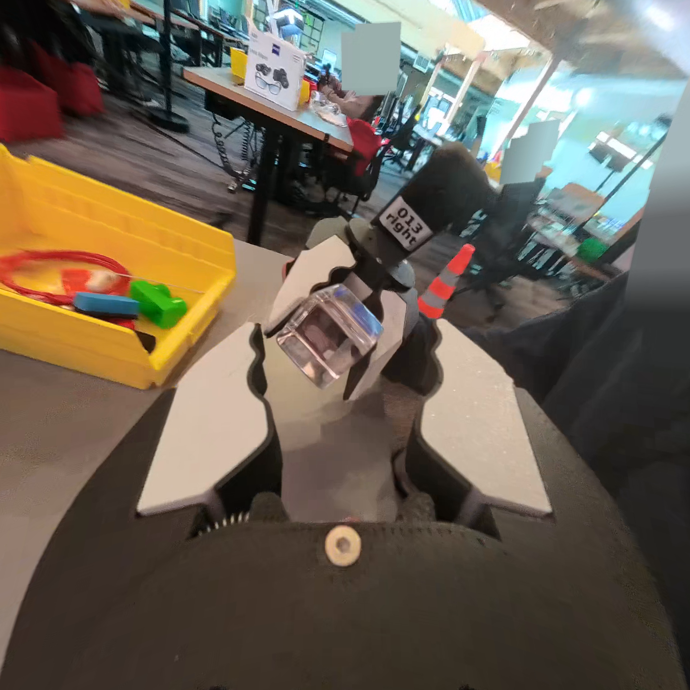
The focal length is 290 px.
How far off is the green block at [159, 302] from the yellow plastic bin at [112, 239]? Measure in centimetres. 14.2 centimetres.
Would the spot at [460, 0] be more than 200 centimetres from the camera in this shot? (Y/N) Y.
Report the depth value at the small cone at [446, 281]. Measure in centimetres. 125.3 centimetres.
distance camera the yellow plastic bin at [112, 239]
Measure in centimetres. 40.0 centimetres.
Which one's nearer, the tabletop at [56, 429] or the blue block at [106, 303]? The tabletop.
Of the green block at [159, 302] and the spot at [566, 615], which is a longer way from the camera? The green block at [159, 302].
